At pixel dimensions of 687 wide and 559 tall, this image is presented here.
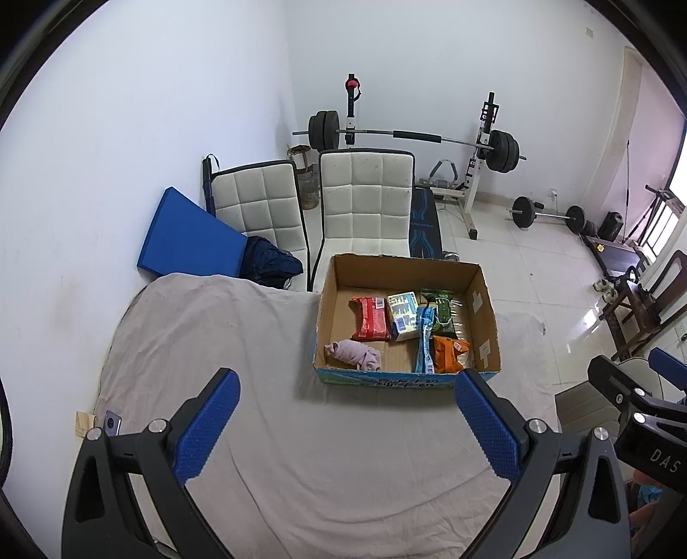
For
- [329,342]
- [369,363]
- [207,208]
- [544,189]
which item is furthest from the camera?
[544,189]

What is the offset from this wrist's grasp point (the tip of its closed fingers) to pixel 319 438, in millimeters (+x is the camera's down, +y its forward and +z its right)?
(229, 293, -51)

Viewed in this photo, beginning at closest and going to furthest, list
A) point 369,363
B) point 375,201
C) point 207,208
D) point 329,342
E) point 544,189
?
point 369,363, point 329,342, point 207,208, point 375,201, point 544,189

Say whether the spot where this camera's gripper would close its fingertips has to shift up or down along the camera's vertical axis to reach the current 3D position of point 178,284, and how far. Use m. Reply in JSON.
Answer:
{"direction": "up", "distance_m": 0.057}

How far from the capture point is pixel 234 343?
1.776 ft

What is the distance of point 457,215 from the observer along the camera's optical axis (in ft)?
6.421

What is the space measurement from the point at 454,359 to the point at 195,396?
0.528 metres

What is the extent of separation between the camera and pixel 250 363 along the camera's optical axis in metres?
0.513

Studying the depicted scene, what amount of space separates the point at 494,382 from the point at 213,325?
0.645 meters

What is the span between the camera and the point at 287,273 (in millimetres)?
1041

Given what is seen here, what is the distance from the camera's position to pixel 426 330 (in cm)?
49.2

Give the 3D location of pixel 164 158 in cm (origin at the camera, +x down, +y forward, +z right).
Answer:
(-44.2, 63.0, -60.1)

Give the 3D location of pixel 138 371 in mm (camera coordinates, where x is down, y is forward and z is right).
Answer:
(193, 473, -510)

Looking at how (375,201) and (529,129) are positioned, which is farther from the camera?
(529,129)

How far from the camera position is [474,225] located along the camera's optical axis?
1.871 meters

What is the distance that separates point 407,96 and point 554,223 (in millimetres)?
1867

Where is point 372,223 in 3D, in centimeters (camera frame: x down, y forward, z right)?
(-30.3, 113.0, 10.8)

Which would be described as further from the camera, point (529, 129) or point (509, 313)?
point (529, 129)

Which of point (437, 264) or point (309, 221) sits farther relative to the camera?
point (309, 221)

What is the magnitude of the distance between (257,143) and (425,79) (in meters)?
1.263

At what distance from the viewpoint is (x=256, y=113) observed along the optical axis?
116.3 cm

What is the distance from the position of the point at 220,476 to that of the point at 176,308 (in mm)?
430

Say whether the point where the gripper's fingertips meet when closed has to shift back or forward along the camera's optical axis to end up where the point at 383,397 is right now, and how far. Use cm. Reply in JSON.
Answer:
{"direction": "forward", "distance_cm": 34.2}

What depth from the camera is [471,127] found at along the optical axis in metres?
1.582

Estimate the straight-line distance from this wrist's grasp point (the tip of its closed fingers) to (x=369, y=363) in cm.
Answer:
35.1

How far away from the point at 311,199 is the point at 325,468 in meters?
1.950

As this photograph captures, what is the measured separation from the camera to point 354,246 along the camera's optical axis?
1162mm
